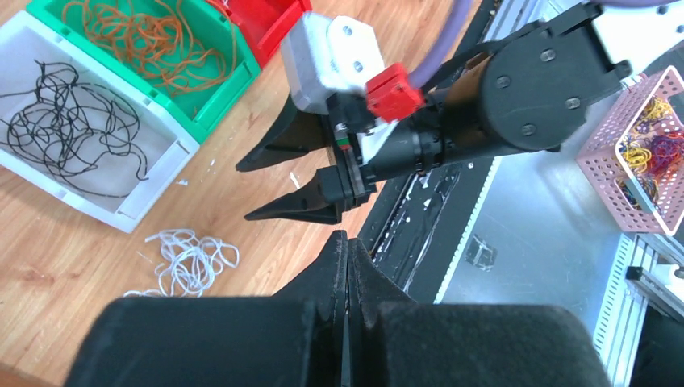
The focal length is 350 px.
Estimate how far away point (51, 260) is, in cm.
35.6
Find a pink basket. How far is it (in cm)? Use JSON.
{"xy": [621, 129], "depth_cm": 62.7}
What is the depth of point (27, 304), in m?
0.34
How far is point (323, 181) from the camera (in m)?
0.21
